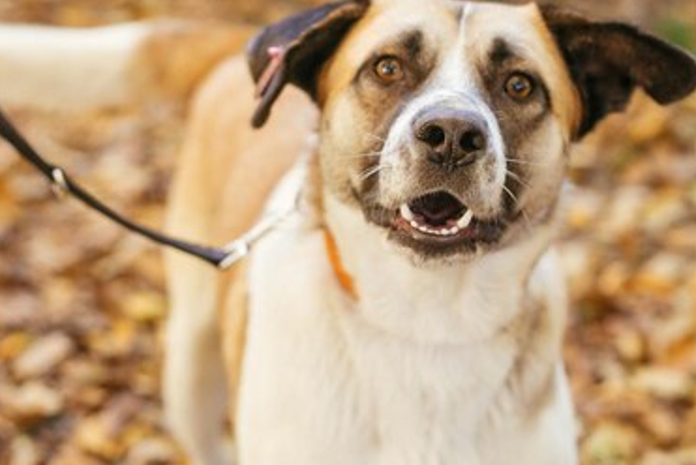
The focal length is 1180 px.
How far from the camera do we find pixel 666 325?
414cm

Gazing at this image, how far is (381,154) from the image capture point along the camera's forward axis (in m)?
2.13

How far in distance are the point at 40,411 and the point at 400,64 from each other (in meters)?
2.10

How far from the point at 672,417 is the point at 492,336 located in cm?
164

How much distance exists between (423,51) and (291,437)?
789 mm

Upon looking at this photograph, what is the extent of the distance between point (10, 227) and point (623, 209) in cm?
251

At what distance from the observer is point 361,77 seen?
2283mm

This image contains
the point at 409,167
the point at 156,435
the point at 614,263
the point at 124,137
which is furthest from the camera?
the point at 124,137

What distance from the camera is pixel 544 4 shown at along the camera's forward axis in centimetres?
236

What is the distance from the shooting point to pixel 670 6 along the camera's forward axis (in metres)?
6.44

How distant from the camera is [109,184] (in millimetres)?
5236

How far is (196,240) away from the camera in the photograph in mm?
3232

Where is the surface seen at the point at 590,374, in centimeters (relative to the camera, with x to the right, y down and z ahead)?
(82, 48, 393)

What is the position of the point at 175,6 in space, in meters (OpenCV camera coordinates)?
(-0.99, -1.30, 6.97)

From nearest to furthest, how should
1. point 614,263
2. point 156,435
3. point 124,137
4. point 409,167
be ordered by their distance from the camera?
point 409,167
point 156,435
point 614,263
point 124,137

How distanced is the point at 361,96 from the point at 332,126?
84 millimetres

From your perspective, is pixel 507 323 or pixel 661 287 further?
pixel 661 287

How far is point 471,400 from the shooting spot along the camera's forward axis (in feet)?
7.59

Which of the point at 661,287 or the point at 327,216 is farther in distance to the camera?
the point at 661,287

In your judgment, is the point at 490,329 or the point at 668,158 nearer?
the point at 490,329

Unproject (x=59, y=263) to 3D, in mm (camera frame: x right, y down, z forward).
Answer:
(-1114, 122, 4650)

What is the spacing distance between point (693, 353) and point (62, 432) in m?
2.11

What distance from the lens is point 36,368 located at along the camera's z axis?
4.05m
